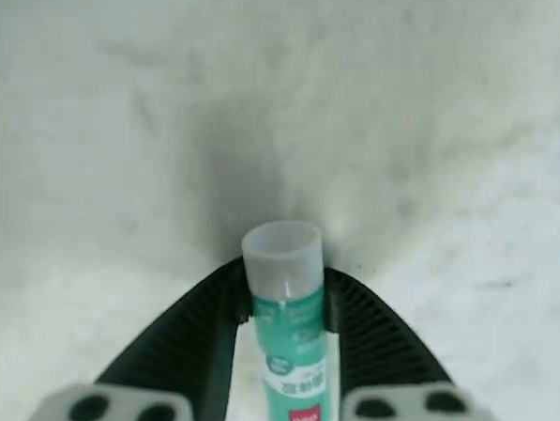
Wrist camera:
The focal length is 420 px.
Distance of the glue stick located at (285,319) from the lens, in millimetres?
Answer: 115 mm.
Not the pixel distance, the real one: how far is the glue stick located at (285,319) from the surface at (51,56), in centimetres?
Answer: 9.1 cm.
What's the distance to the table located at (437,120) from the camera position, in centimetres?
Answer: 11.7 cm.
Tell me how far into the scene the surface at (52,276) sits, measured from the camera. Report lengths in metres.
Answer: 0.138 m.
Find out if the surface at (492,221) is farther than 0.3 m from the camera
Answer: No.
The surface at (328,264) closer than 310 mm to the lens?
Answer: Yes.
